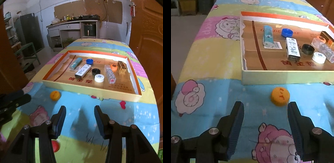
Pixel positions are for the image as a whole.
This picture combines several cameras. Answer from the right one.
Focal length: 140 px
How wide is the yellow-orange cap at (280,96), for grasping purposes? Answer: 0.030 m
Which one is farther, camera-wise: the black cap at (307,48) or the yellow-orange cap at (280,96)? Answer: the black cap
